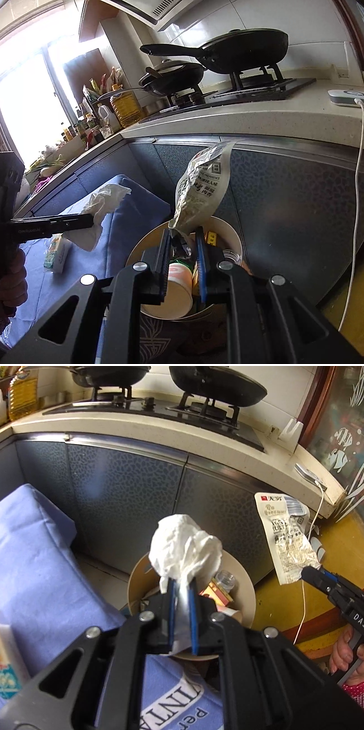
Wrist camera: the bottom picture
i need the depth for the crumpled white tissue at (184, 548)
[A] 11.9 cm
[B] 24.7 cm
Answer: [A] 11.9 cm
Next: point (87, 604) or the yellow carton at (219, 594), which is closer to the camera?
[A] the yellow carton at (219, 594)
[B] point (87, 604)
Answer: [B] point (87, 604)
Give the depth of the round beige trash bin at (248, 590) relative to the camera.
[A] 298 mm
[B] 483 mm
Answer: [A] 298 mm
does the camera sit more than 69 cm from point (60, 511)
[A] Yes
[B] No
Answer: [B] No
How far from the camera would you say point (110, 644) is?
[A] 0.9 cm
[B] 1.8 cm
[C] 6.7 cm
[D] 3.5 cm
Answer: [C] 6.7 cm
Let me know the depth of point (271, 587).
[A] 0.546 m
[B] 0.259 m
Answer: [A] 0.546 m
